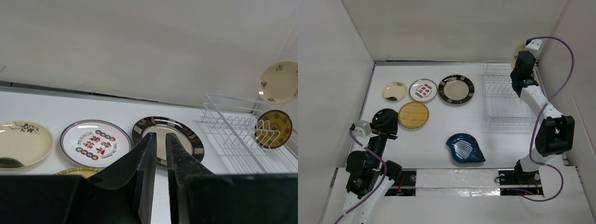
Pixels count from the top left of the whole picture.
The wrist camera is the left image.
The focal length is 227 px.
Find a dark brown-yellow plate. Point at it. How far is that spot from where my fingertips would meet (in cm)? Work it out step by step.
Where the fingertips would meet: pixel (160, 136), depth: about 14.9 cm
Dark brown-yellow plate: pixel (273, 129), depth: about 81.1 cm
Forward = object depth - fingertip depth = 81.1 - 14.9 = 66.2 cm
Right of the fingertips: about 38.2 cm
Down from the fingertips: about 4.8 cm
Straight-line distance = sqrt(forward^2 + right^2 + down^2) = sqrt(66.2^2 + 38.2^2 + 4.8^2) = 76.6 cm
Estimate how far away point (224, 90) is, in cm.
100.2
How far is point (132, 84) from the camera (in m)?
0.829
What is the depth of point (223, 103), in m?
1.046
